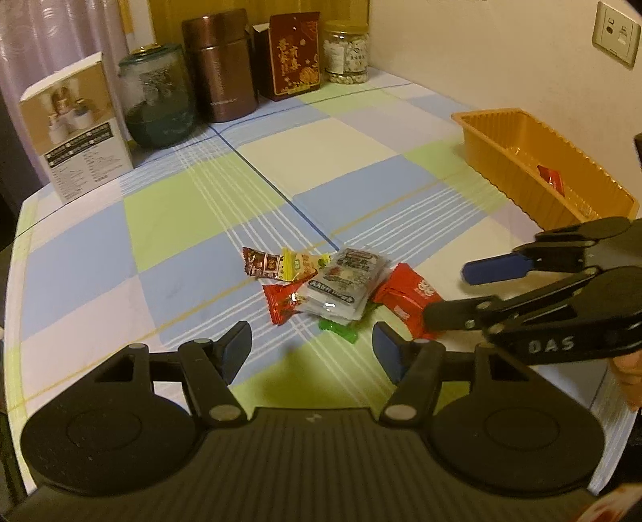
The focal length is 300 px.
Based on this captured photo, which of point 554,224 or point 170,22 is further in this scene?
point 170,22

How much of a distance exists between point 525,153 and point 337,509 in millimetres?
565

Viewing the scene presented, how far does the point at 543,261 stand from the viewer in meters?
0.157

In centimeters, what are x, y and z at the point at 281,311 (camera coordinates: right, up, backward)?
(-2.4, -4.4, -22.9)

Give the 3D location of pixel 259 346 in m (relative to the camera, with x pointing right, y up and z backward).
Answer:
(-0.040, -0.070, -0.221)

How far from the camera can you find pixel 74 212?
332 mm

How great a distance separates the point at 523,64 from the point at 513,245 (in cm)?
38.7

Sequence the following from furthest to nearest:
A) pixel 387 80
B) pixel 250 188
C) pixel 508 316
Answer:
1. pixel 387 80
2. pixel 250 188
3. pixel 508 316

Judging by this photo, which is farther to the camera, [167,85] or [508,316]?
[167,85]

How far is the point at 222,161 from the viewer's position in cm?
39.1

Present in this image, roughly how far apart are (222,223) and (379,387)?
0.224 metres

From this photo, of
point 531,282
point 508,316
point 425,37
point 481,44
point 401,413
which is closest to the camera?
point 401,413

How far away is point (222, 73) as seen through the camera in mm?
411

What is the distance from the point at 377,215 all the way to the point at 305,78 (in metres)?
0.370

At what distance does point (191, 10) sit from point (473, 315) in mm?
599

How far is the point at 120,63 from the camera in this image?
31.3cm

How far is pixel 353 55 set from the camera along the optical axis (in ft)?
1.717

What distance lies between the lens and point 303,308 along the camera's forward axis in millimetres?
213

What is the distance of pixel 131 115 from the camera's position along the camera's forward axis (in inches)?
14.57

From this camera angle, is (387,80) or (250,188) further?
(387,80)

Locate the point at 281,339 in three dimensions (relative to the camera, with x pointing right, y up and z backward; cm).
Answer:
(-2.4, -6.5, -22.5)

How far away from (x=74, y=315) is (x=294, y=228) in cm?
25.1

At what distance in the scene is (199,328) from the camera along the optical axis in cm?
23.0
